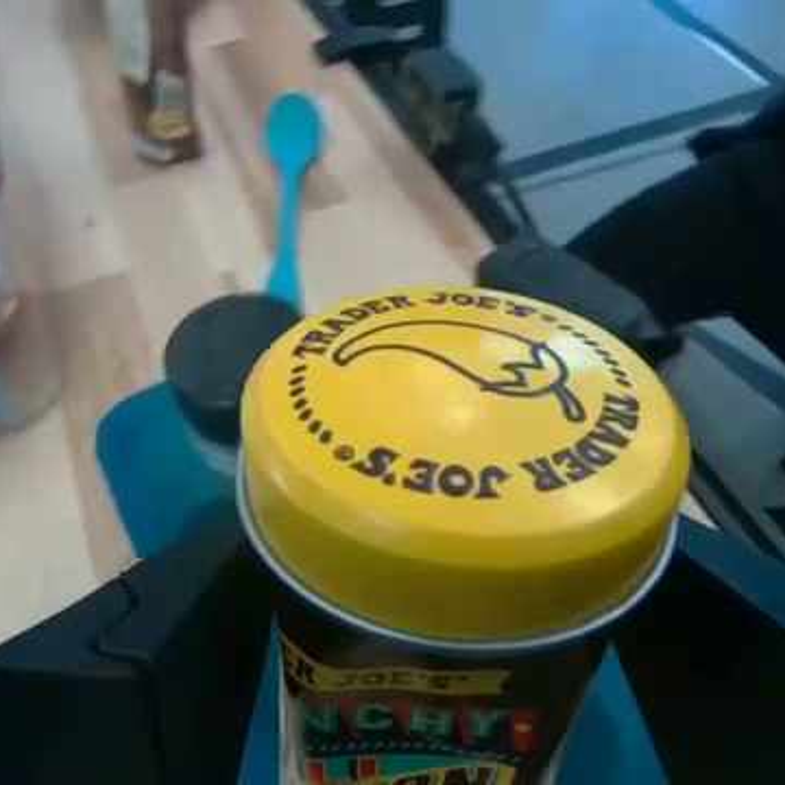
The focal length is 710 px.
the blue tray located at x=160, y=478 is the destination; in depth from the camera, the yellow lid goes farther
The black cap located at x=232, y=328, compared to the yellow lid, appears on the left side in the image.
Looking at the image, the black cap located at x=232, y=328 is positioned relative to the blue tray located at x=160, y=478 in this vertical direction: up.
